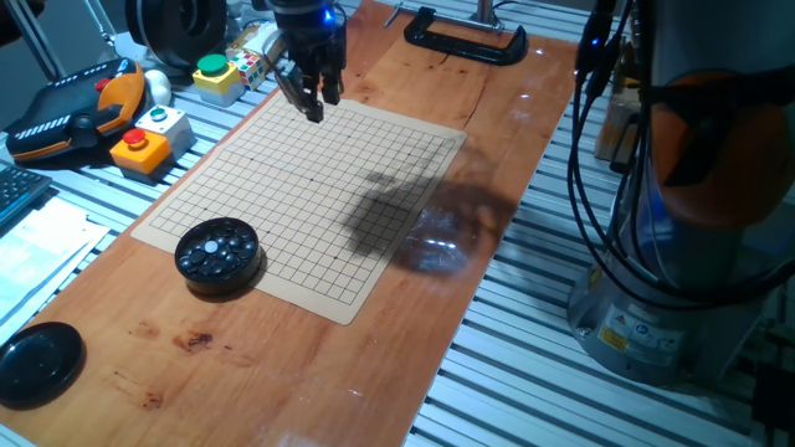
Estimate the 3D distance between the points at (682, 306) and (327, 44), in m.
0.56
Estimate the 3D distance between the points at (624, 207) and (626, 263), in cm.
7.3
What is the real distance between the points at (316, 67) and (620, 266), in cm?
46.8
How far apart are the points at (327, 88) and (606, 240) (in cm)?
45.1
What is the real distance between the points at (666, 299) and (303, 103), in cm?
52.2
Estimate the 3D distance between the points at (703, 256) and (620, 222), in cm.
10.0
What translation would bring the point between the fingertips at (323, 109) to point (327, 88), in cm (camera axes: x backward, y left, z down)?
-0.1, -0.5, -3.2
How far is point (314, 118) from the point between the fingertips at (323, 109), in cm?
3.3
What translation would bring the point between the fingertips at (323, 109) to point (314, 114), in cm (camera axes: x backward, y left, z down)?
3.1, 0.8, 1.3
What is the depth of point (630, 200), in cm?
70.8
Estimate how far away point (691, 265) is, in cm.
65.2
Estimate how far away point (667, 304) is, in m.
0.67
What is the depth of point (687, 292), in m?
0.66
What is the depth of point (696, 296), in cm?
65.6
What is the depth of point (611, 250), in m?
0.71
